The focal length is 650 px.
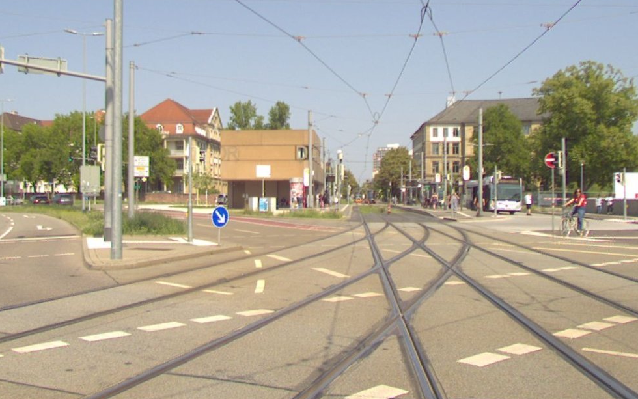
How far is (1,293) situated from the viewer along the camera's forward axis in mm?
10905

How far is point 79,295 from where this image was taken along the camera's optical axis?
1044 centimetres

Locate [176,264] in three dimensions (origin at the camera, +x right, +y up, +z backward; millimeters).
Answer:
(-3309, -1465, -14790)

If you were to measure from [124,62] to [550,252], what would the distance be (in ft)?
44.4

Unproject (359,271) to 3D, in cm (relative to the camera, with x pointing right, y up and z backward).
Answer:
(86, -153, -1449)

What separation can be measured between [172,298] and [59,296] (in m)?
1.95

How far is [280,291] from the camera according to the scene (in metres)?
10.8

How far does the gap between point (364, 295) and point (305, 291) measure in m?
1.07

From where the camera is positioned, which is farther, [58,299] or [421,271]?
[421,271]

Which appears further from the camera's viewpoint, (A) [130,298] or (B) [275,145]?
(B) [275,145]

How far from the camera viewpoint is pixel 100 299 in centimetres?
1008

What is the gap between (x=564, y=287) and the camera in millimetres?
12092

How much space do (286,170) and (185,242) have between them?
124 ft

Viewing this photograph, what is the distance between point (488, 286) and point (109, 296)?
6638 mm

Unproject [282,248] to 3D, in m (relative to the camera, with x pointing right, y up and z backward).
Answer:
(-1.28, -1.60, -21.76)

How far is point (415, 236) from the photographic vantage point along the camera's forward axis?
97.1ft

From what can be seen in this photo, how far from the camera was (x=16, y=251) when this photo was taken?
20922 mm

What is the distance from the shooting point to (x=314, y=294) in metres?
10.8

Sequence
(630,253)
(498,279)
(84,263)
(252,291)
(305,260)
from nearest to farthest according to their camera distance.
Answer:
(252,291)
(498,279)
(84,263)
(305,260)
(630,253)

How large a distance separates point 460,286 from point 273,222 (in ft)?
100

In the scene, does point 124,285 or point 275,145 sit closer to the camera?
point 124,285

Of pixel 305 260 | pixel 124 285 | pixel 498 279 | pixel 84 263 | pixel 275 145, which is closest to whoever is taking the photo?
pixel 124 285

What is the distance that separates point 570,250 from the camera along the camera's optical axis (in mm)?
20537
